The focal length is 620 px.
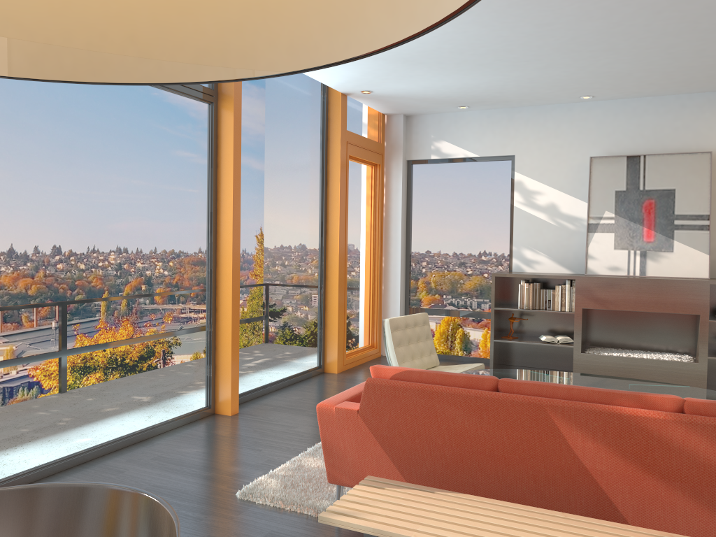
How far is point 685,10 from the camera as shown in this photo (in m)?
4.37

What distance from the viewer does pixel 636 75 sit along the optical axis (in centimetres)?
602

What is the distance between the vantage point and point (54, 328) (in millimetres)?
3885

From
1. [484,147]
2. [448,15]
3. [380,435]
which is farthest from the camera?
[484,147]

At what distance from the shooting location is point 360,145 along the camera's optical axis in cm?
739

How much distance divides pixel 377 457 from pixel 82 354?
7.12 feet

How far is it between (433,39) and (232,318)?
2840 millimetres

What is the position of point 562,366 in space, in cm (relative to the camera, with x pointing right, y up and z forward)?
(237, -120, 718)

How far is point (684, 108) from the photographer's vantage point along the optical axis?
6730 mm

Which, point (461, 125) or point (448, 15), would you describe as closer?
point (448, 15)

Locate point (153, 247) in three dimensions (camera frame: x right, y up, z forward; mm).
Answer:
(-1528, 114, 4632)

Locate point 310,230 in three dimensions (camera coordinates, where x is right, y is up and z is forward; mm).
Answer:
(-521, 356, 6744)

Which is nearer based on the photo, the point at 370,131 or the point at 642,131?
the point at 642,131

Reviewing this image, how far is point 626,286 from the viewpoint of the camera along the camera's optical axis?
21.0 ft

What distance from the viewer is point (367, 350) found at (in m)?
7.82

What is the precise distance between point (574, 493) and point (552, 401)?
1.40 ft

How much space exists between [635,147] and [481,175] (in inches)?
70.2

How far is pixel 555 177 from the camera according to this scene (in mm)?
7322

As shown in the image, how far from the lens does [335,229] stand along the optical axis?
22.9 feet

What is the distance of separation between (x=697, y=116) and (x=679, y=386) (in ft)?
11.6

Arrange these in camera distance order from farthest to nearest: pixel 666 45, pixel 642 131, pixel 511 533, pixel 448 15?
pixel 642 131, pixel 666 45, pixel 511 533, pixel 448 15

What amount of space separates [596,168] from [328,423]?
5.08 metres

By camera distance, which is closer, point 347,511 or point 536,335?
point 347,511
